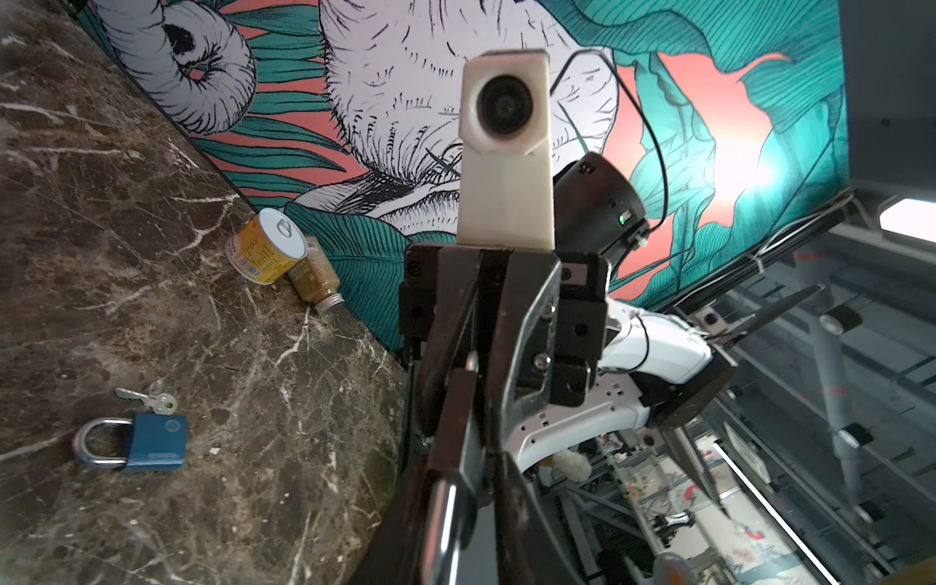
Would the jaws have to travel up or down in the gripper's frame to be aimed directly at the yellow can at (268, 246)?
Down.

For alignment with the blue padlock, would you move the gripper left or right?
Left.

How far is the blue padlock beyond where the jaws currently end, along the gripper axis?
10.3 centimeters.

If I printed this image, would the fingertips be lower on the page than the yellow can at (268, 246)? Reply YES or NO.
YES.

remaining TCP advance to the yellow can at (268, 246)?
32.6 centimeters.

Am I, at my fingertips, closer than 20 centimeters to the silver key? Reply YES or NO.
NO.

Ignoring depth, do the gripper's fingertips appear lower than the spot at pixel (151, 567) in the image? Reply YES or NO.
NO.

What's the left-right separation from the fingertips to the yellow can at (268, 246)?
Left 23.1 centimeters.

